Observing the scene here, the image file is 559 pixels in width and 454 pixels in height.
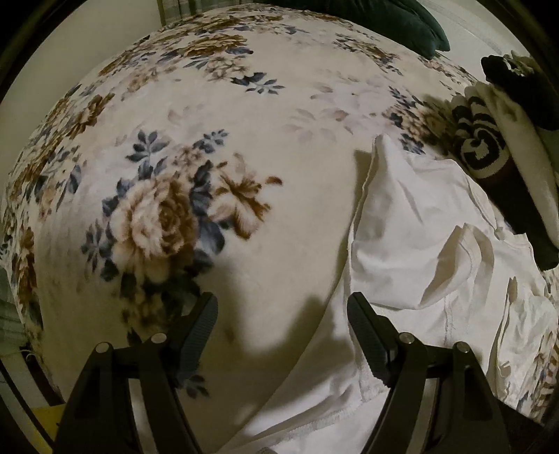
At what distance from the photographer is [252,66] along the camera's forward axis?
27.0 cm

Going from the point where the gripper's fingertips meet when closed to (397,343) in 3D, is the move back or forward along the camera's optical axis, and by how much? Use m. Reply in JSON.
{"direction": "back", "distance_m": 0.061}

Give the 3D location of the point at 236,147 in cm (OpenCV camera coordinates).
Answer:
(-4.7, -9.4, 20.3)

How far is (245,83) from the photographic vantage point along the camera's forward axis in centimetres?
24.9

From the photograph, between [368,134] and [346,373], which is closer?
[346,373]

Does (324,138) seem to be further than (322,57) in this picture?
No

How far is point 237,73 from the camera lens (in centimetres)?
26.1

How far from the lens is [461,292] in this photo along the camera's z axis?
0.509 feet

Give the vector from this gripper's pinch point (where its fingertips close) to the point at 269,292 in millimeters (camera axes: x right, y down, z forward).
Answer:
(-9, 6, 28)

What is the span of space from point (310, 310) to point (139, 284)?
0.14 metres

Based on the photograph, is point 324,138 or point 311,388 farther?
point 324,138

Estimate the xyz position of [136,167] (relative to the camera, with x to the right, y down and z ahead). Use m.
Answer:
(-0.164, -0.080, 0.192)

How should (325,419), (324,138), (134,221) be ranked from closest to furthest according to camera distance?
1. (325,419)
2. (134,221)
3. (324,138)

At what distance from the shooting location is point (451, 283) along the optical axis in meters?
0.13

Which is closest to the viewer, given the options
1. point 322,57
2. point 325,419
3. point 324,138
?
point 325,419

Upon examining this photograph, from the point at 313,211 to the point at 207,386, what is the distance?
17.0cm

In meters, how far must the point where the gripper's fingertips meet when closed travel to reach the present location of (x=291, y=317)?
0.03

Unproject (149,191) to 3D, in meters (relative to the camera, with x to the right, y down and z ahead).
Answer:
(-0.133, -0.047, 0.182)

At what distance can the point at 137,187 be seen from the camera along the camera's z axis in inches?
7.23

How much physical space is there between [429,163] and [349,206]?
0.442ft

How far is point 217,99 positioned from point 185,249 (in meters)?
0.21

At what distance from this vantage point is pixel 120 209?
0.571 feet

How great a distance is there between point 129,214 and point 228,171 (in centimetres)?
11.0

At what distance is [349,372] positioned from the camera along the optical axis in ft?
0.44

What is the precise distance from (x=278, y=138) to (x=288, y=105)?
0.208 ft

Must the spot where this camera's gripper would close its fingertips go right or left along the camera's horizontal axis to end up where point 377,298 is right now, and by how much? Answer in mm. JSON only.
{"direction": "right", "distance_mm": 73}

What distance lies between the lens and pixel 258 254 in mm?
168
